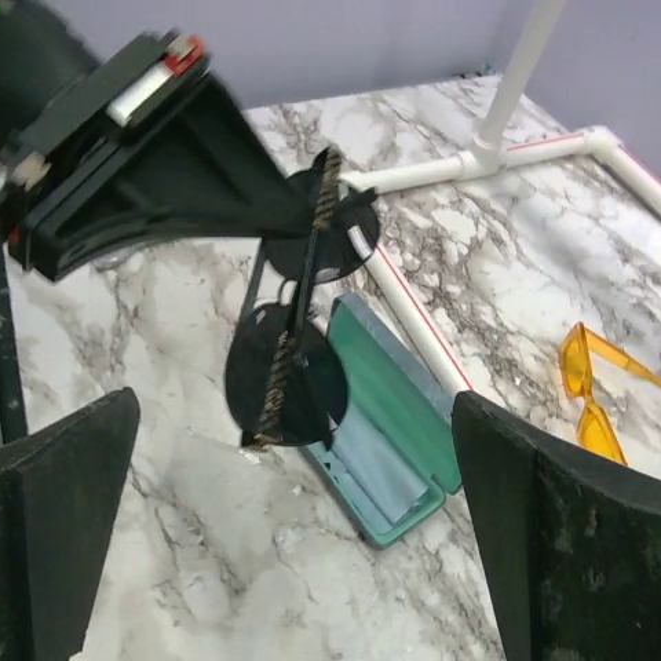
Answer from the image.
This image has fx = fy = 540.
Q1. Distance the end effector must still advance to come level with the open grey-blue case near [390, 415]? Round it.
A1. approximately 0.14 metres

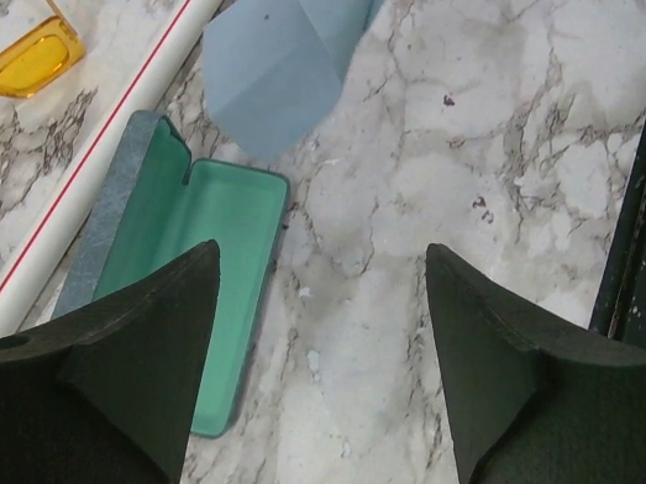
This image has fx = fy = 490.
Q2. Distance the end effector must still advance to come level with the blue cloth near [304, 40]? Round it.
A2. approximately 0.08 metres

